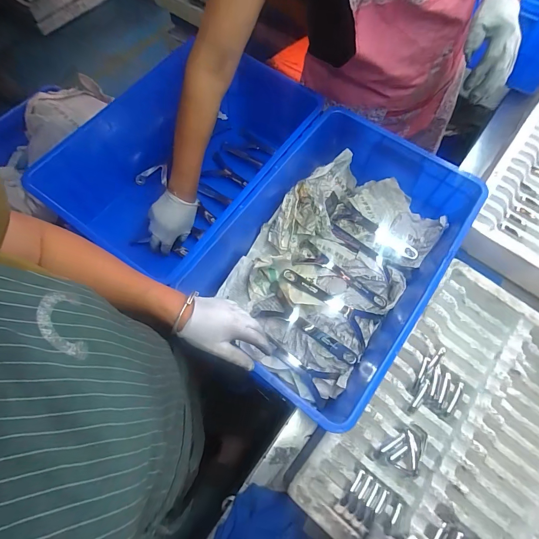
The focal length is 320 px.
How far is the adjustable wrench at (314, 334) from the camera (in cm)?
62.1
